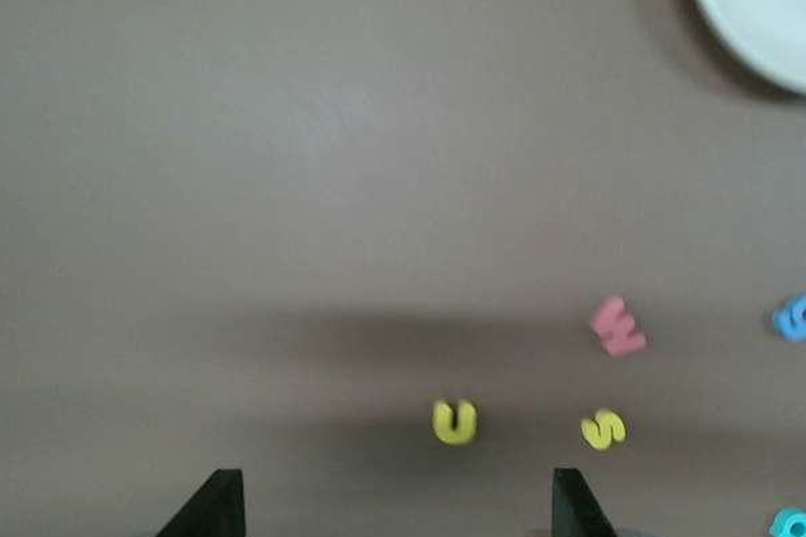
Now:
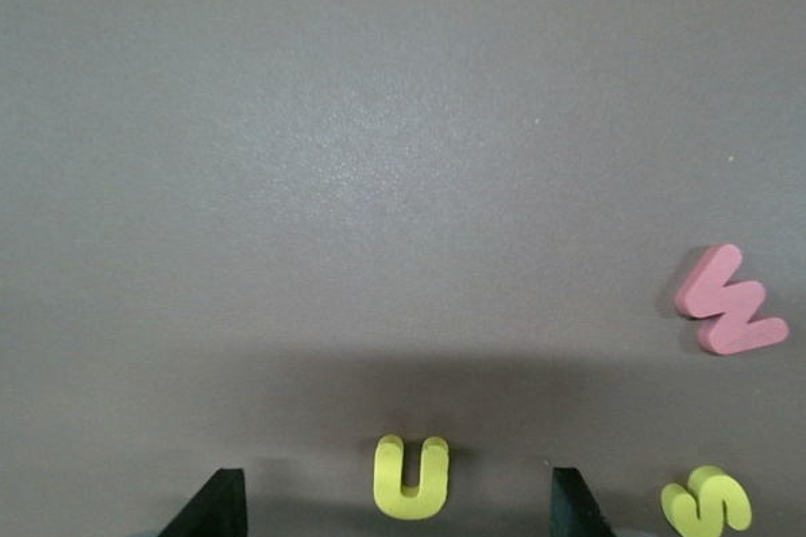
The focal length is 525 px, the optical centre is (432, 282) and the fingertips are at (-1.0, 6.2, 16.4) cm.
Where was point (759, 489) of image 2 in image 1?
[629, 419]
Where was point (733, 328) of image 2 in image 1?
[618, 341]
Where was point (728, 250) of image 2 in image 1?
[616, 299]
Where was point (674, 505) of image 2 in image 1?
[587, 429]
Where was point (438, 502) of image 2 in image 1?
[470, 435]
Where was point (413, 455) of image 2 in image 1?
[454, 410]
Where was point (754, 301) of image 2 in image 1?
[628, 326]
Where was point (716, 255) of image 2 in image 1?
[610, 302]
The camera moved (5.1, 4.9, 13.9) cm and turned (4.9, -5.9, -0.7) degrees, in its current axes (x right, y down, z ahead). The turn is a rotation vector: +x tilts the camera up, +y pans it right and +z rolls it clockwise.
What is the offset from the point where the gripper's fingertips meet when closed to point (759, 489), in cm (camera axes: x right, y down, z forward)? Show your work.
In image 1: (629, 419)
Lens distortion: small
Without the rotation = (629, 419) rotated by (-4.9, 5.9, 0.7) degrees = (698, 479)
Parallax in x = 698 - 759 = -61 px
Pixels from centre = 698 - 432 = 266 px
Depth = (focal length * move right - pixels from centre * move ahead) / parallax = (525 * 5.1 - 266 * 13.9) / (-61) = (2677.5 - 3697.4) / (-61) = -1019.9 / (-61) = 16.7 cm
Right of the camera: about 10.5 cm
Down from the camera: about 6.7 cm
Offset = (right, down, depth) - fingertips = (10.5, 6.7, 16.7) - (-1.0, 6.2, 16.4) = (11.5, 0.5, 0.3) cm
Is that point where the fingertips would close? no
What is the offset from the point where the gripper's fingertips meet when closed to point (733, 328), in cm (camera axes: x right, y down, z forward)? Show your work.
In image 1: (618, 341)
Lens distortion: small
Without the rotation = (618, 341) rotated by (-4.9, 5.9, 0.7) degrees = (683, 393)
Parallax in y = 393 - 328 = 65 px
Pixels from centre = 393 - 282 = 111 px
Depth = (focal length * move down - pixels from centre * move ahead) / parallax = (525 * 4.9 - 111 * 13.9) / 65 = (2572.5 - 1542.9) / 65 = 1029.6 / 65 = 15.8 cm
Right of the camera = (x - centre x) * depth / focal length = (733 - 432) * 15.8 / 525 = 9.1 cm
Down from the camera = (y - centre y) * depth / focal length = (328 - 282) * 15.8 / 525 = 1.4 cm
Offset = (right, down, depth) - fingertips = (9.1, 1.4, 15.8) - (-1.0, 6.2, 16.4) = (10.1, -4.8, -0.6) cm
Is that point where the fingertips would close? no
